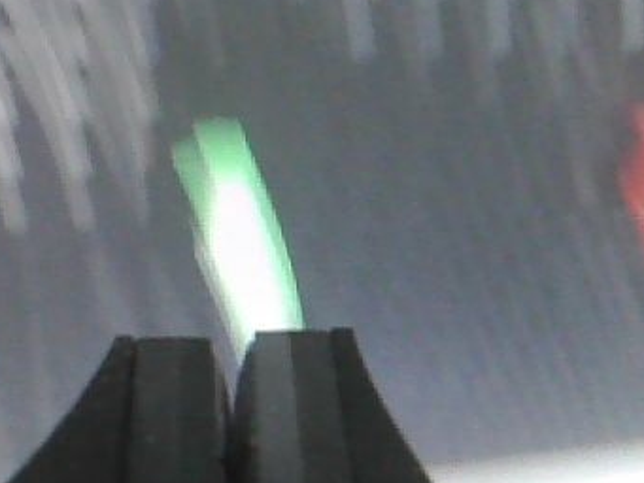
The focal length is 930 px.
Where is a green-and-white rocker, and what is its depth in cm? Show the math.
Pixel: (240, 244)
Edge pixels: (195, 250), (280, 222)
Apparent size = √((280 − 195)² + (250 − 222)²) = 89 px
Physical size ≈ 2.6 cm
Depth = focal length × physical size ÷ apparent size = 930 × 2.6 ÷ 89 = 27.2 cm
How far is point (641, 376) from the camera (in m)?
0.350
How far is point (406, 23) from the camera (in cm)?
23.4
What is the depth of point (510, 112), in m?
0.258
